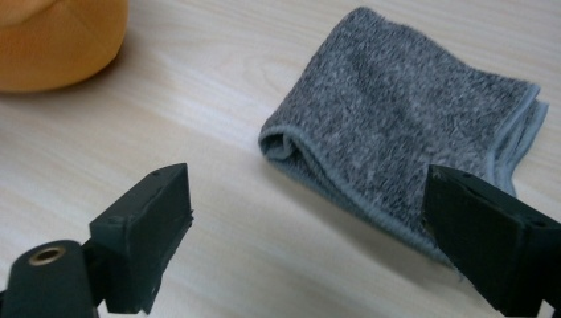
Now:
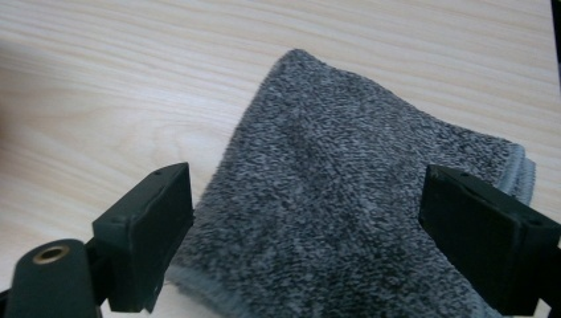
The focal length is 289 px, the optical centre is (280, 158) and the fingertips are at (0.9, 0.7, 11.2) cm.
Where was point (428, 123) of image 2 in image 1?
[462, 68]
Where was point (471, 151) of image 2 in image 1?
[496, 88]
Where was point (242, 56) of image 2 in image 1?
[315, 13]
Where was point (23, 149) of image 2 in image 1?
[149, 61]
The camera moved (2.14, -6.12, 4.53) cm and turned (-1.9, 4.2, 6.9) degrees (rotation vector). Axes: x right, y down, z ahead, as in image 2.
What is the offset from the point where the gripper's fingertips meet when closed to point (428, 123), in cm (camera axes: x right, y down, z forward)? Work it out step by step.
Same point in image 1: (462, 68)
Lens distortion: small
With the camera's turn undone = (462, 68) rotated by (1.9, -4.2, -6.9) degrees = (424, 42)
Shift in y = 42 − 123 = -81 px
Pixels from centre = 42 − 158 = -116 px
Depth = (focal length × move down − pixels from centre × move ahead) ÷ shift = (289 × (-6.12) − (-116) × 4.53) ÷ (-81) = (-1768.68 − (-525.48)) ÷ (-81) = -1243.2 ÷ (-81) = 15.3 cm
Right of the camera = (x − centre x) × depth ÷ focal length = (428 − 280) × 15.3 ÷ 289 = 7.8 cm
Down from the camera = (y − centre y) × depth ÷ focal length = (123 − 158) × 15.3 ÷ 289 = -1.9 cm
From the fingertips = (right, down, depth) − fingertips = (7.8, -1.9, 15.3) − (0.9, 0.7, 11.2) = (6.9, -2.6, 4.1) cm
Between the fingers? no
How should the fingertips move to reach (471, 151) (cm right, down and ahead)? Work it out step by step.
Same point in image 1: (496, 88)
Lens distortion: small
With the camera's turn undone = (496, 88) rotated by (1.9, -4.2, -6.9) degrees = (457, 58)
Shift in y = 58 − 151 = -93 px
Pixels from centre = 58 − 158 = -100 px
Depth = (focal length × move down − pixels from centre × move ahead) ÷ shift = (289 × (-6.12) − (-100) × 4.53) ÷ (-93) = (-1768.68 − (-453)) ÷ (-93) = -1315.68 ÷ (-93) = 14.1 cm
Right of the camera = (x − centre x) × depth ÷ focal length = (471 − 280) × 14.1 ÷ 289 = 9.3 cm
Down from the camera = (y − centre y) × depth ÷ focal length = (151 − 158) × 14.1 ÷ 289 = -0.3 cm
From the fingertips = (right, down, depth) − fingertips = (9.3, -0.3, 14.1) − (0.9, 0.7, 11.2) = (8.4, -1.0, 2.9) cm
Between the fingers? no
